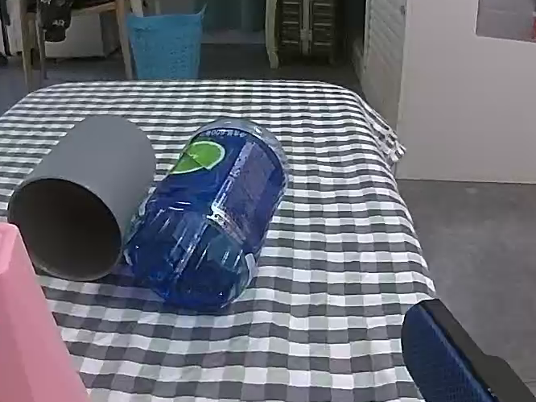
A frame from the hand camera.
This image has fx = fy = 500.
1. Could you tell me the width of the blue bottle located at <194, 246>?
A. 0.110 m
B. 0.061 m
B
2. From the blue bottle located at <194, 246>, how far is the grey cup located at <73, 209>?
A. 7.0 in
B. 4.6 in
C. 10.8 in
B
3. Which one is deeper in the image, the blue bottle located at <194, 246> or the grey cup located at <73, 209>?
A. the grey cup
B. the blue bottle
A
